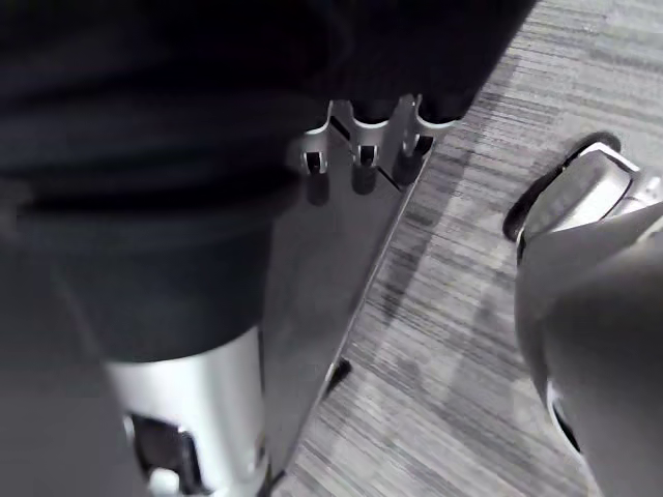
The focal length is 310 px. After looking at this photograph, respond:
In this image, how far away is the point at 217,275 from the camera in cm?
6.2

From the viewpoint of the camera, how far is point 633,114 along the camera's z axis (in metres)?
0.469

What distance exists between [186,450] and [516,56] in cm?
72.4

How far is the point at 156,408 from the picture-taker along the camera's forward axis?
0.227 feet

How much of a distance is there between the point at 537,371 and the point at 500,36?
0.185m

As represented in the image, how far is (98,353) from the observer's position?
0.216 feet

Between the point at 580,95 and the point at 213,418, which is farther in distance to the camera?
the point at 580,95

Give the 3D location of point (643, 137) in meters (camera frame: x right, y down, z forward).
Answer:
(0.486, -0.187, 0.464)

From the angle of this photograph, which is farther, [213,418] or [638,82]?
[638,82]

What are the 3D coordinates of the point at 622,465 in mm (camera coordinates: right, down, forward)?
(123, 84, 124)

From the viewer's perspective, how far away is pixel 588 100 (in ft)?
1.624

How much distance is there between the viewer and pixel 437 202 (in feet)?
1.965

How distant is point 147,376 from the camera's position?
0.218 ft

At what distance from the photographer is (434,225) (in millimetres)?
602

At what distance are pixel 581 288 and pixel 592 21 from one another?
624mm

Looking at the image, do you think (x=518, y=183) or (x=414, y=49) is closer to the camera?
(x=414, y=49)

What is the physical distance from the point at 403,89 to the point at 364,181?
10.2cm

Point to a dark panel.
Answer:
(322,269)
